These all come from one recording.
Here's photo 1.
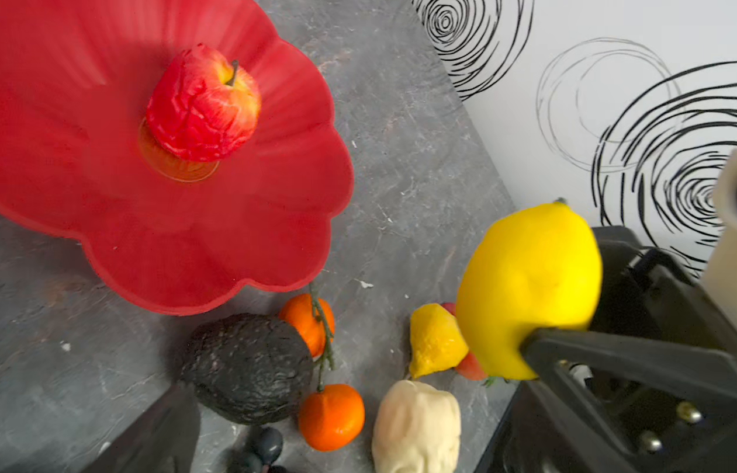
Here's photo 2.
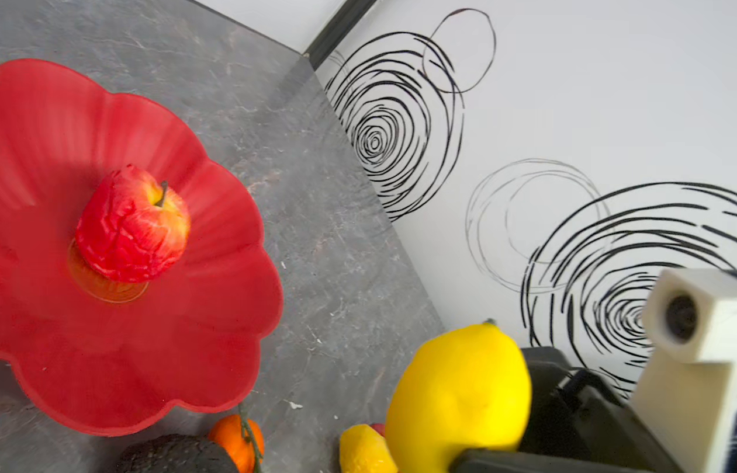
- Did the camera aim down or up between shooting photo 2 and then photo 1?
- Down
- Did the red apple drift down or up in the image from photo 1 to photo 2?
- Down
